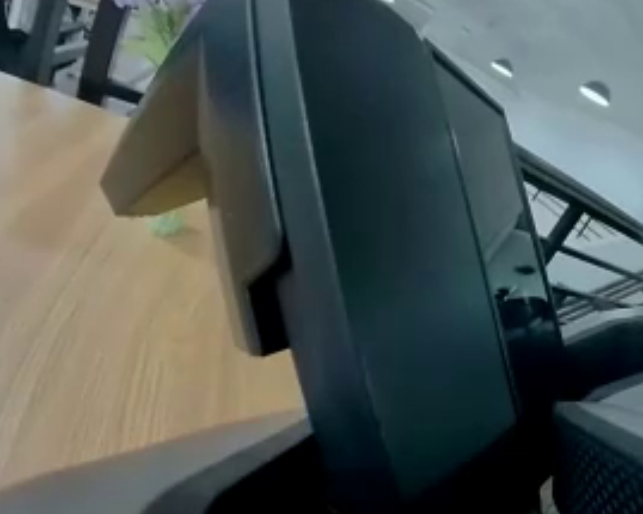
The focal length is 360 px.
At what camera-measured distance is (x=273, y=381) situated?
0.34 metres

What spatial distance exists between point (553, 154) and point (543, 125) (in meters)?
0.57

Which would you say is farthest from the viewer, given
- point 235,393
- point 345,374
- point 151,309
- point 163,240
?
point 163,240

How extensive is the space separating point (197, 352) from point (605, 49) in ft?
18.89

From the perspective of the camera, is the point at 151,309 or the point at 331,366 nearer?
the point at 331,366

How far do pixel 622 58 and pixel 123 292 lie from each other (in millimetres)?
5796

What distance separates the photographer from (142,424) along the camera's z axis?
26.8cm

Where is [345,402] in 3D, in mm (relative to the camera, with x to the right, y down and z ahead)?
(4, 33, 81)

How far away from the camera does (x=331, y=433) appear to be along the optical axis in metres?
0.08

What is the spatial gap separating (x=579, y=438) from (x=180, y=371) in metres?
0.31

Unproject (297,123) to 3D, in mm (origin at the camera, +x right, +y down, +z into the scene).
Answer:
(-6, -30, 81)

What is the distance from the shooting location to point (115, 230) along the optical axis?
1.419 feet

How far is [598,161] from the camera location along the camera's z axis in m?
4.72

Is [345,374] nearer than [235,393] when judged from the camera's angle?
Yes

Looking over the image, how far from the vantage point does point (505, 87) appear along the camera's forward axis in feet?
18.64

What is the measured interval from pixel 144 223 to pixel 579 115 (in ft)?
22.09

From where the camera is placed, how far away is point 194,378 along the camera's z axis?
31.7cm

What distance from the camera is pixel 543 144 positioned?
5307 mm

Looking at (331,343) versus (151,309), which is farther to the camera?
(151,309)

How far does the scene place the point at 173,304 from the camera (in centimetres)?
37.8

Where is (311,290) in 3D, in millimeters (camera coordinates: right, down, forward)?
(-2, 7, 82)

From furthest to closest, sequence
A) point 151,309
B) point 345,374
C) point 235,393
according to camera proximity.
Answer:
point 151,309, point 235,393, point 345,374

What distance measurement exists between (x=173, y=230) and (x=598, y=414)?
469 mm
